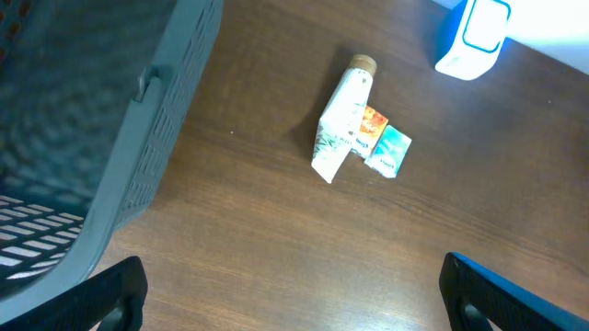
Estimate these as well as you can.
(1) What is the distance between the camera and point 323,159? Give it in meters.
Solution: 0.447 m
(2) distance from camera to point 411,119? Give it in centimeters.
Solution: 54.3 cm
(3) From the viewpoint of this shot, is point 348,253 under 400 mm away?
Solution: Nope
